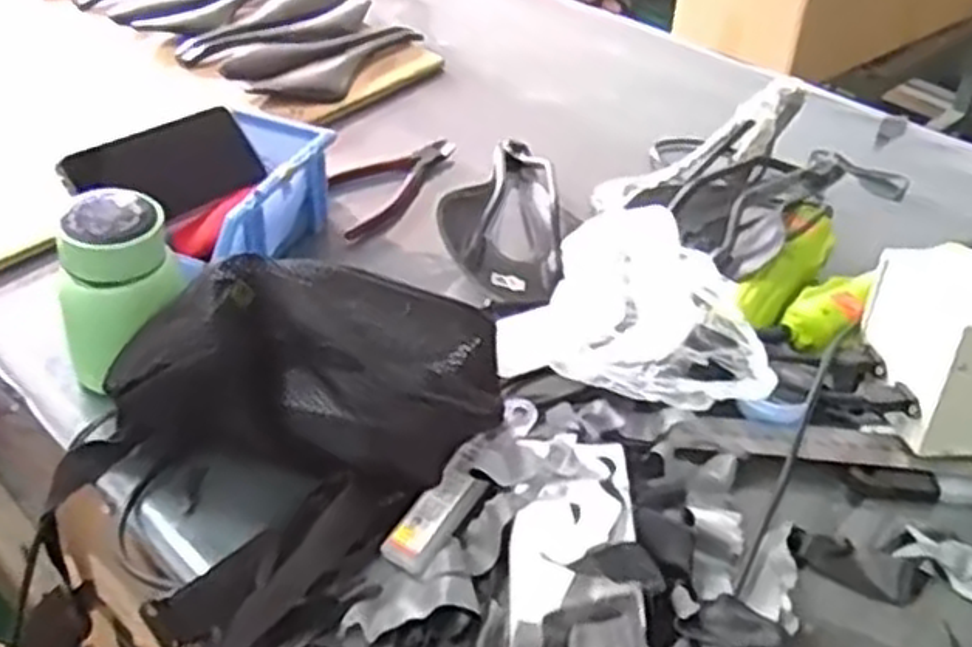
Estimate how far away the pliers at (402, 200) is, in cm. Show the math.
Edge pixels: (328, 188), (455, 149)
True size across the line of sight: about 11.3 cm
Size in pixels = sqrt((455 - 328)^2 + (188 - 149)^2) = 133 px
Focal length: about 970 px
Depth = focal length * true size / size in pixels = 970 * 11.3 / 133 = 82.4 cm
